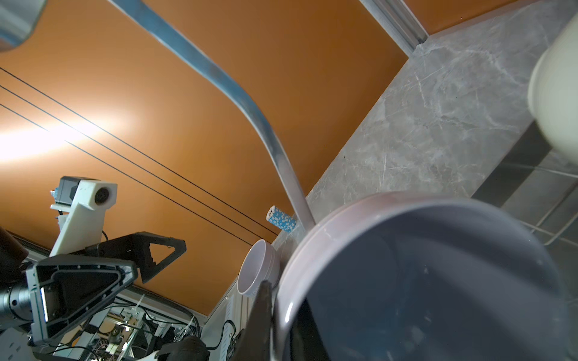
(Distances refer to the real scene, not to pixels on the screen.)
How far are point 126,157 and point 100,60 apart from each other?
207 mm

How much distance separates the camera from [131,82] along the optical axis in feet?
1.554

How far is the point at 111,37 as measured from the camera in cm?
44.5

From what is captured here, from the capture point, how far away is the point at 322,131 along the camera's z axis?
1.847 feet

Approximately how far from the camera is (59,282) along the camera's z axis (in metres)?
0.181

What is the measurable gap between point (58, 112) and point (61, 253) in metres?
0.451

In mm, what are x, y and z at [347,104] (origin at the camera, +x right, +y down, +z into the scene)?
(178, -183, 552)

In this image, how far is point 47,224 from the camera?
21.19 inches

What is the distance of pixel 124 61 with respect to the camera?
460 millimetres

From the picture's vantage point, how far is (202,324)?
0.681 metres

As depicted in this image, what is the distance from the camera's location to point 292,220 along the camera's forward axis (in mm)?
520

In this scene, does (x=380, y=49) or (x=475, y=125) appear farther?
(x=380, y=49)

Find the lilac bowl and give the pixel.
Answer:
(438, 282)

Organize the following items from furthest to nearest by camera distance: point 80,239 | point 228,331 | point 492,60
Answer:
point 228,331 → point 492,60 → point 80,239

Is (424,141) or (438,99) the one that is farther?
(438,99)

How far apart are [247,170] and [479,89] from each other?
0.479 m

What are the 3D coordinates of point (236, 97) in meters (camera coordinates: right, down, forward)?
(-0.025, -0.041, 0.112)
